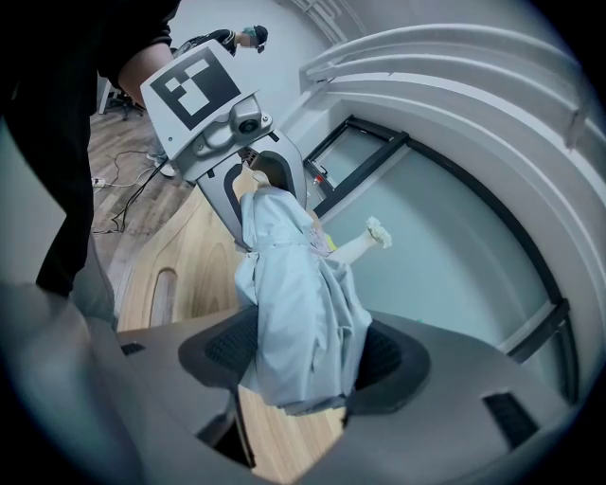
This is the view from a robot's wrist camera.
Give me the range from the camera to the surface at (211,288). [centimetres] I'd say 23.6 centimetres.
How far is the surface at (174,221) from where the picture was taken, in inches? I'd estimate 9.7 inches.
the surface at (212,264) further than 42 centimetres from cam no
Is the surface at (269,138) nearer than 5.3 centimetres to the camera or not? no
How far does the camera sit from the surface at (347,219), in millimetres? Depth: 1169 millimetres.
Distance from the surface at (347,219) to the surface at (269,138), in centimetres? Looks like 112.1 centimetres.
